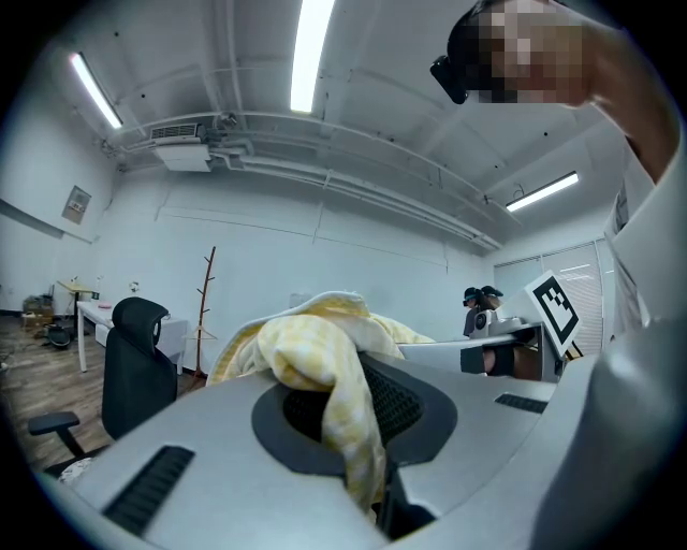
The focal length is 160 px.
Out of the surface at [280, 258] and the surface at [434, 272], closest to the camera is the surface at [280, 258].
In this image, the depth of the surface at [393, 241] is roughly 2.47 m.
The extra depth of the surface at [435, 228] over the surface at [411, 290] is 0.42 m.
